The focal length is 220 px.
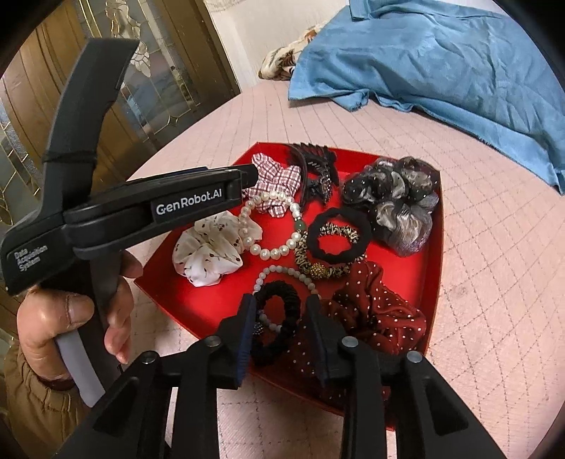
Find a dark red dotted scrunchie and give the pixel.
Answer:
[378, 314]

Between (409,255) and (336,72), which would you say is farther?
(336,72)

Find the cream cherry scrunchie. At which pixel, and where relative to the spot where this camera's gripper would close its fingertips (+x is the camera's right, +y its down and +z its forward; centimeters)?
(208, 254), offset (-5.4, -2.8, 2.9)

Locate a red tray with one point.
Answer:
(433, 268)

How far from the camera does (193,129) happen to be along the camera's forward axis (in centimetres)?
53.5

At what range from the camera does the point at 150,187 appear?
0.223ft

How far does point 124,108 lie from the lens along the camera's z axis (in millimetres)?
574

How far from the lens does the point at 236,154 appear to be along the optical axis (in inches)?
13.36

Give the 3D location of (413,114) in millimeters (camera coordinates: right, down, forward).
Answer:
(276, -264, 321)

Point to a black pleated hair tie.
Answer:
(283, 318)

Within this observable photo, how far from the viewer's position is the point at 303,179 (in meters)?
0.204

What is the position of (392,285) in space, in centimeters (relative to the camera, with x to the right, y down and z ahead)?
(9.1, 3.3, 15.3)

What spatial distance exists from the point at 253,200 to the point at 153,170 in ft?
1.192

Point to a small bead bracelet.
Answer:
(281, 269)

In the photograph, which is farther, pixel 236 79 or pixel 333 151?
pixel 236 79

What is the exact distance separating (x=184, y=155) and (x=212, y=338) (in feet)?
1.456

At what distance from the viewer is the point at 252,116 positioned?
1.471ft

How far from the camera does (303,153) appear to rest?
232 millimetres

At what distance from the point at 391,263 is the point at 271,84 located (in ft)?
2.263

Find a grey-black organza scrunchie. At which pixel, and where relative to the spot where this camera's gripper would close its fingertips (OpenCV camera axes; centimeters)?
(396, 201), offset (9.4, -7.1, 2.7)

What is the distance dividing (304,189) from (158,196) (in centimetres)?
15.1

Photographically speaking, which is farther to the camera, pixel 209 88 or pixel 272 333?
pixel 209 88

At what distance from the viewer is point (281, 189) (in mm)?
215
